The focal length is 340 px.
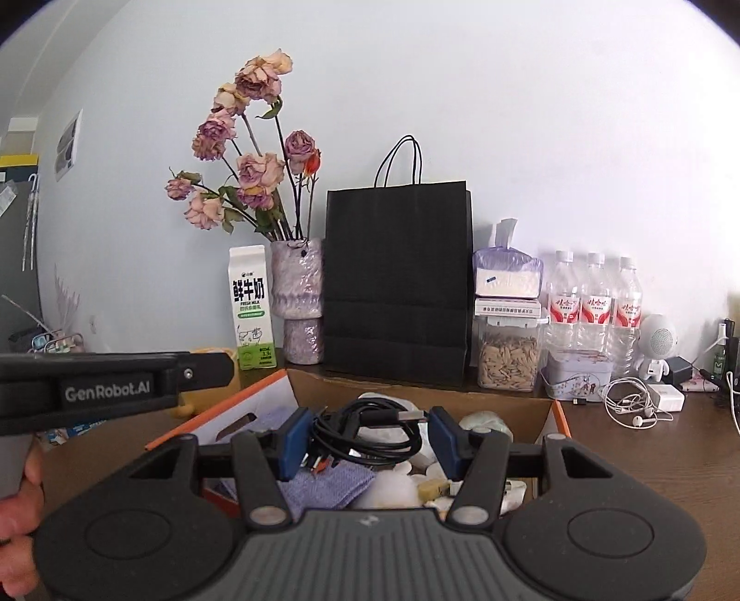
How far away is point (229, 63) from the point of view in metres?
0.691

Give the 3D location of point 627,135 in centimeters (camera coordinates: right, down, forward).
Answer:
(48.4, -37.4, 43.0)

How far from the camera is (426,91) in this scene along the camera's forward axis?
1.817 ft

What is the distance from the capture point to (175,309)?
95.3 cm

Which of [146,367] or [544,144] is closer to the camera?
[146,367]

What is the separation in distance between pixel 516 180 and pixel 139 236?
115.5cm

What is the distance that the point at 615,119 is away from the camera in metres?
0.430

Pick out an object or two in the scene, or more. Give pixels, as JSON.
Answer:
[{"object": "box", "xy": [416, 393]}, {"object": "coiled black USB cable", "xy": [366, 432]}]

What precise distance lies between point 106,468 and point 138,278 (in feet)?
3.113

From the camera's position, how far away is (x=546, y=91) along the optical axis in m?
0.468

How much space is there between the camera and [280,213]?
57.4 cm

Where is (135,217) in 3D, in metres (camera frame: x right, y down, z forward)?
(-0.834, -0.410, 0.958)

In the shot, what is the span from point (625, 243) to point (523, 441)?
1.439ft

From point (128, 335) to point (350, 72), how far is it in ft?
3.951

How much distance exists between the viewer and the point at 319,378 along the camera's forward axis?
0.421 m

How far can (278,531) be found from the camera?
5.2cm

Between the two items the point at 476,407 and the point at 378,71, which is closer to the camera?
the point at 476,407

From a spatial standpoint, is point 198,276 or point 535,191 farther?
point 198,276
